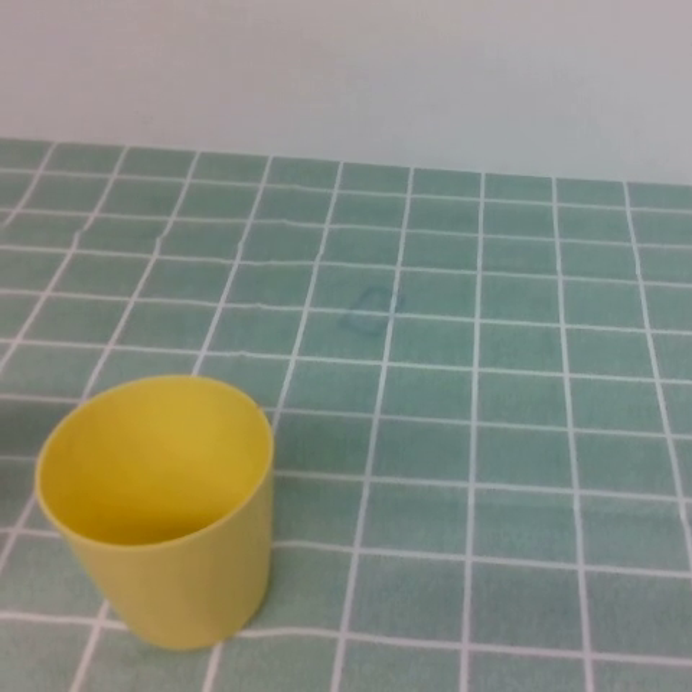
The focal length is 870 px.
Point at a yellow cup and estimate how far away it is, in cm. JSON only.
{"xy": [159, 506], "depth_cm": 35.4}
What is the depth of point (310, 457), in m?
0.414
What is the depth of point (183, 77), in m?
0.574
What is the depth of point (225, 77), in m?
0.572
